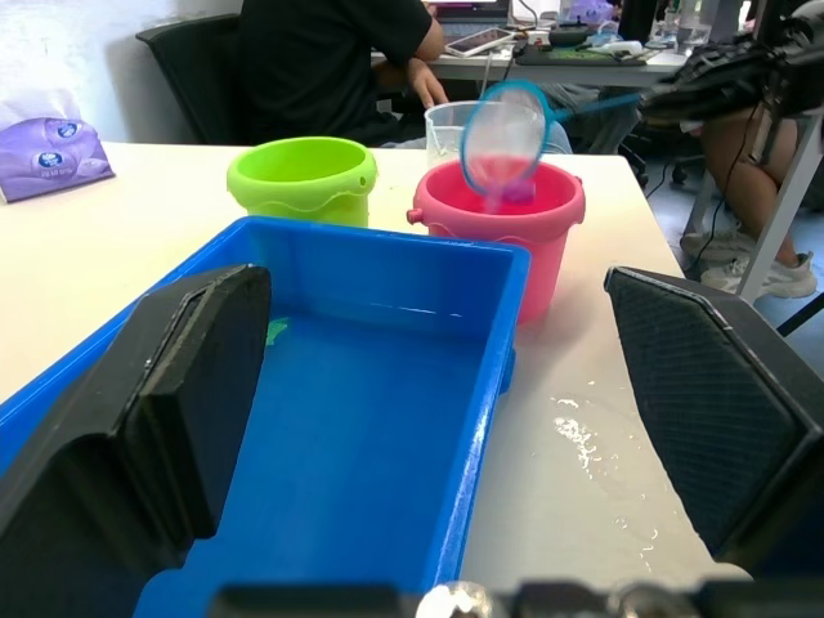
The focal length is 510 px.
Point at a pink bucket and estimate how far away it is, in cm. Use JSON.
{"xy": [536, 224], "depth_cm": 30.3}
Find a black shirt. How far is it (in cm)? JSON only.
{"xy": [336, 93], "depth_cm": 104.7}
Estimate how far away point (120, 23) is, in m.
0.872
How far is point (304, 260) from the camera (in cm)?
33.8
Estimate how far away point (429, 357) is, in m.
0.321
